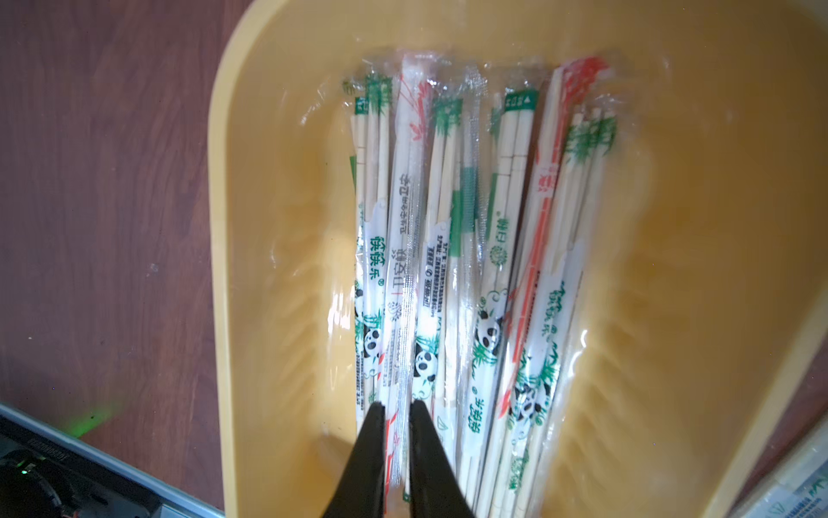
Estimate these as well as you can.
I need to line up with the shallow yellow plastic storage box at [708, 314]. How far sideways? Best guess: 3.8 inches to the right.
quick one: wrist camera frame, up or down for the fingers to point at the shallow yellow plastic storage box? Up, in the image.
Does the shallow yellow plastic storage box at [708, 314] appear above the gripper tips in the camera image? Yes.
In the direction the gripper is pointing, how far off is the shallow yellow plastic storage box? 0.5 inches more.
